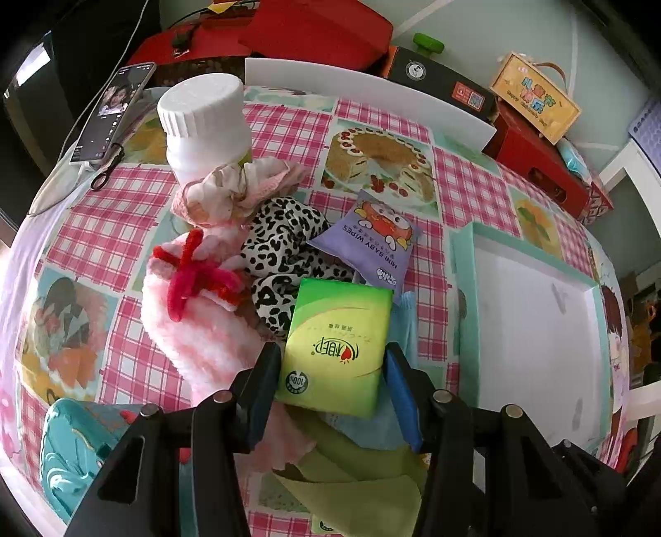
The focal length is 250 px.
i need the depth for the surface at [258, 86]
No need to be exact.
25 centimeters

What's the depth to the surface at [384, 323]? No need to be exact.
12 centimeters

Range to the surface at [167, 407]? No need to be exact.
12 centimeters

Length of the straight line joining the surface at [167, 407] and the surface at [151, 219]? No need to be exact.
15 centimeters

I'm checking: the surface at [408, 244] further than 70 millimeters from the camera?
Yes

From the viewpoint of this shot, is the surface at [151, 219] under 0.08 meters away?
No

